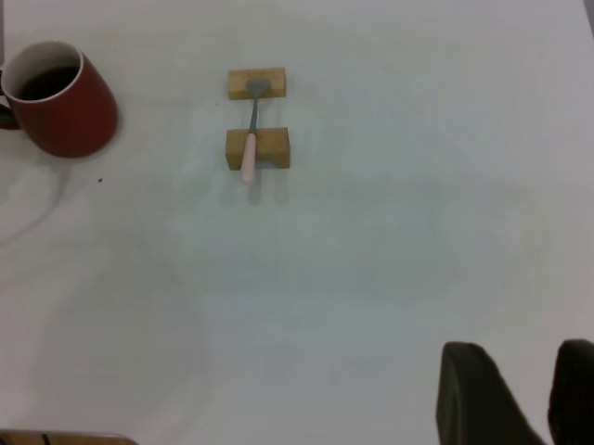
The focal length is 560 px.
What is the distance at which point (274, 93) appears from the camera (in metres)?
0.629

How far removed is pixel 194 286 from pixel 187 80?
259 millimetres

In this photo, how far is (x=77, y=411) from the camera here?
0.474 meters

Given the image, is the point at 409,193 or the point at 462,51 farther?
the point at 462,51

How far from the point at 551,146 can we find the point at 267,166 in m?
0.290

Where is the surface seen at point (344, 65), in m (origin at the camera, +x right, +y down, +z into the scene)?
(0.061, -0.186, 0.649)

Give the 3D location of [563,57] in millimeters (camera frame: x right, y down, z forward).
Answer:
(304, -191, 638)

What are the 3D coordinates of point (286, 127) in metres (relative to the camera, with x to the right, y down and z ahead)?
(-0.006, -0.102, 0.576)

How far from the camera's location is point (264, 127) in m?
0.611

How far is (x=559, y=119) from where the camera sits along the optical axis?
596mm

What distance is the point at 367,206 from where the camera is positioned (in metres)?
0.556

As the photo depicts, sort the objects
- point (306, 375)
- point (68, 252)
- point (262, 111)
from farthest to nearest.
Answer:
1. point (262, 111)
2. point (68, 252)
3. point (306, 375)

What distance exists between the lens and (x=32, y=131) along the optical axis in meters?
0.570

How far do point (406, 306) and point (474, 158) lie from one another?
17.9 centimetres

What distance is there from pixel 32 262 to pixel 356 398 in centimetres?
33.0

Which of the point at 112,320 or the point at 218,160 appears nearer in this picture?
the point at 112,320

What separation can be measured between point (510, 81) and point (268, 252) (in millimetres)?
332

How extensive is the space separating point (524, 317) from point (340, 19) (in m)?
0.407

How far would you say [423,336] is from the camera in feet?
1.607

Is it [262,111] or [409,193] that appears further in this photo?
[262,111]

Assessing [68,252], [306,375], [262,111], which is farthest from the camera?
[262,111]

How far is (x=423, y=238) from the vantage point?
53.6 centimetres

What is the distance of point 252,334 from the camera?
19.63 inches
